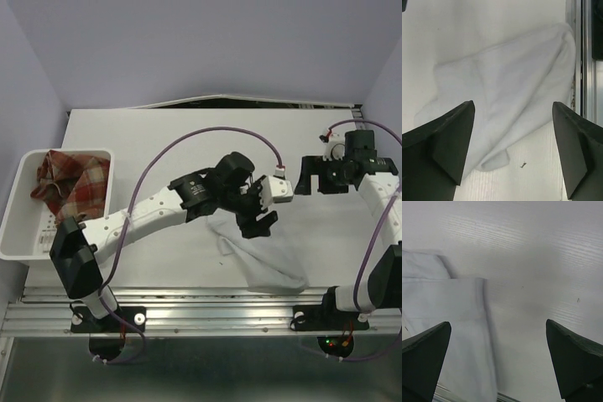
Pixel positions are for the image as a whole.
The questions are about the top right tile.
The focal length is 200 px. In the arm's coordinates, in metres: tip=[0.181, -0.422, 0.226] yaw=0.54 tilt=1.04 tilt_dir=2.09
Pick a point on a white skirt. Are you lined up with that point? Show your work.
White skirt: pixel (504, 95)
Going straight down, the gripper lands at: (513, 109)
Error right in the picture ≈ -0.017 m
Error up in the picture ≈ 0.024 m
Picture right, in the arm's axes = (cos(yaw), sin(yaw)) = (cos(0.54), sin(0.54)) = (0.858, 0.514)
Picture up, in the arm's axes = (-sin(yaw), cos(yaw)) = (-0.514, 0.858)
Move = error right × picture right + error up × picture up = -0.017 × (0.858, 0.514) + 0.024 × (-0.514, 0.858) = (-0.027, 0.012) m
Goal = tip + move = (0.181, -0.422) + (-0.027, 0.012) = (0.154, -0.410) m
Length of the move = √((-0.027)² + 0.012²) = 0.030 m
Lined up (within 0.02 m)? 0.030 ≥ 0.02, so no
